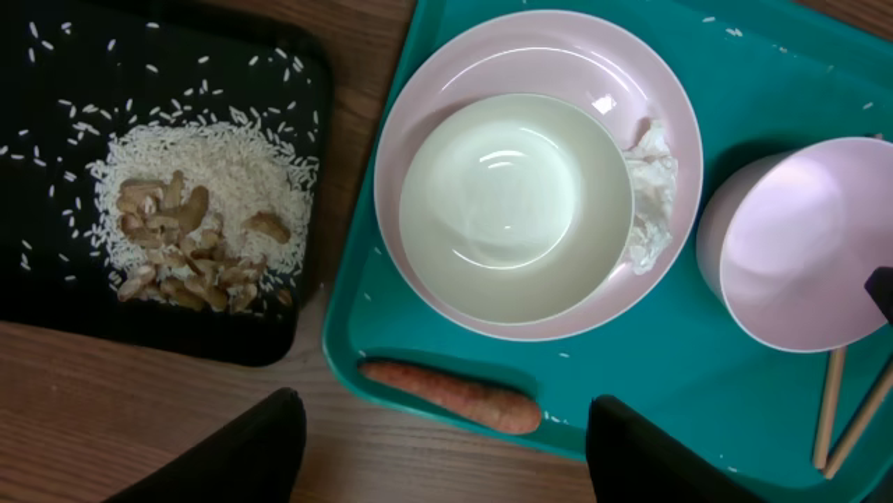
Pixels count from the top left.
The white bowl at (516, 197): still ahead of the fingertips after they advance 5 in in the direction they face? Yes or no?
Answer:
Yes
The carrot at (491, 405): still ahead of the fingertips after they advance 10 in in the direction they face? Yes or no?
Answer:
No
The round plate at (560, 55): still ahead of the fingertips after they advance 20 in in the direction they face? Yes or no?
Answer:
No
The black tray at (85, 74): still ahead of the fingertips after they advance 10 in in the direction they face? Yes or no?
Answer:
No
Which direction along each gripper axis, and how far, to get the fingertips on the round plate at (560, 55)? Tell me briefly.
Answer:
You'd move 2.4 in right, 2.4 in up and 7.9 in forward.
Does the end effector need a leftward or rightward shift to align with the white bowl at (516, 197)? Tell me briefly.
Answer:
Right, judging by the image.
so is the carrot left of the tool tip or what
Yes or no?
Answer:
No
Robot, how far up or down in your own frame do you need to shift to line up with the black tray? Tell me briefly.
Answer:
Go 2.0 in up.
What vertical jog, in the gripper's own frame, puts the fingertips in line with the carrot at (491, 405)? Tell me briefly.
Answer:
Move the gripper 5.7 in down.
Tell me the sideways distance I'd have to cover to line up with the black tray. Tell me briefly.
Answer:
About 8.1 in left, I think.
